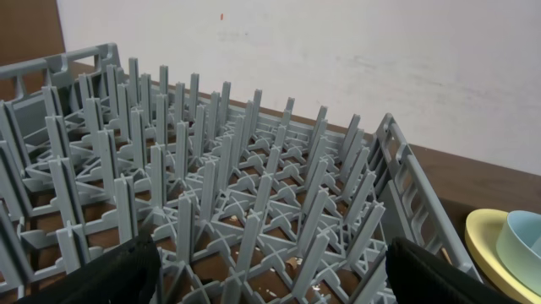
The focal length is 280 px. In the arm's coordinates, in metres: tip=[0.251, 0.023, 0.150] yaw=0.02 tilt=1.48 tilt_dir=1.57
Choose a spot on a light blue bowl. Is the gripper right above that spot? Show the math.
Light blue bowl: pixel (522, 258)
Going straight down, the gripper lands: below the image
Gap right in the image ≈ 0.319 m
Gap up in the image ≈ 0.137 m
Image right, in the arm's axes = (cos(yaw), sin(yaw)) = (cos(0.02), sin(0.02)) = (1.000, 0.020)
Image up, in the arm's axes = (-sin(yaw), cos(yaw)) = (-0.020, 1.000)
Move = gap right × image right + gap up × image up = 0.319 × (1.000, 0.020) + 0.137 × (-0.020, 1.000) = (0.316, 0.143) m
Goal = tip + move = (0.251, 0.023) + (0.316, 0.143) = (0.567, 0.166) m
Distance to move = √(0.316² + 0.143²) = 0.347 m
Lined up (within 0.02 m)? 0.347 ≥ 0.02, so no
